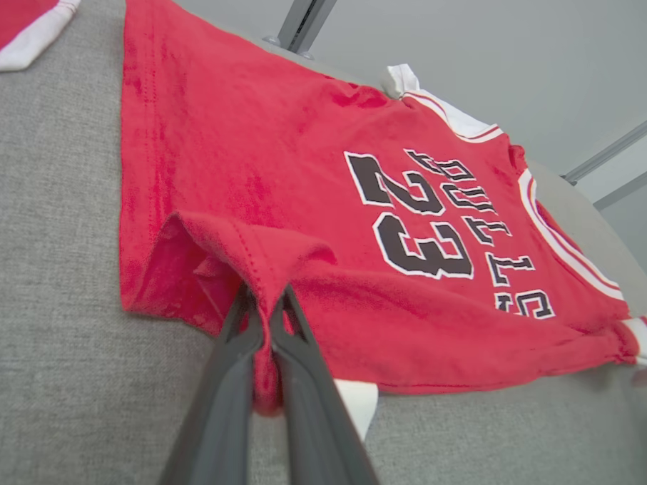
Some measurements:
Q1. Which sits in front relative to the camera, the spot at pixel (4, 456) or the spot at pixel (293, 43)? Reply in plain English.
A1. the spot at pixel (4, 456)

Q2. From the spot at pixel (449, 23), how far is the spot at pixel (138, 453) (inches)? Reply in plain English.
A2. Somewhere around 32.6 inches.

Q3. What's the depth to the spot at pixel (449, 23) (inches)? Reply in plain English.
A3. About 27.9 inches.

Q4. I'd like to know the distance between the spot at pixel (4, 456) and the spot at pixel (121, 307). [inches] Reply in plain English.
A4. Around 2.2 inches.

Q5. Which is the more distant of the spot at pixel (538, 82) and the spot at pixel (138, 453)? Reply in plain English.
A5. My answer is the spot at pixel (538, 82).

Q6. Is the spot at pixel (527, 337) in excess of 20 inches from the lens? Reply YES or NO.
A6. NO

